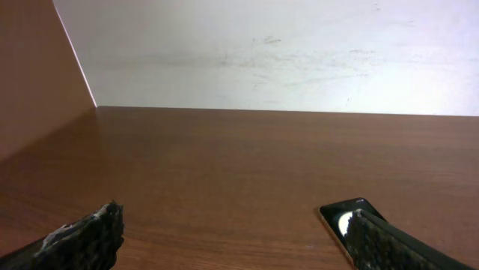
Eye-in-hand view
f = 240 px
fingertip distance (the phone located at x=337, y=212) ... 26.9 centimeters
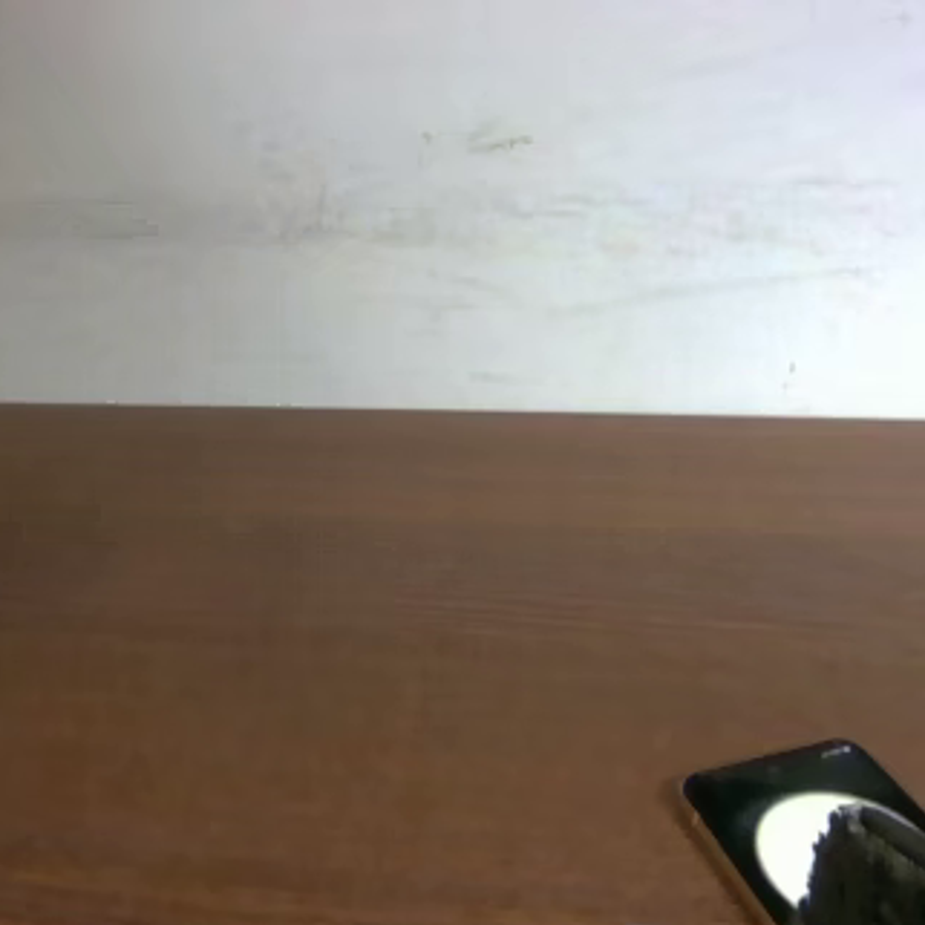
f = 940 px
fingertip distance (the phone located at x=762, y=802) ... 26.7 centimeters
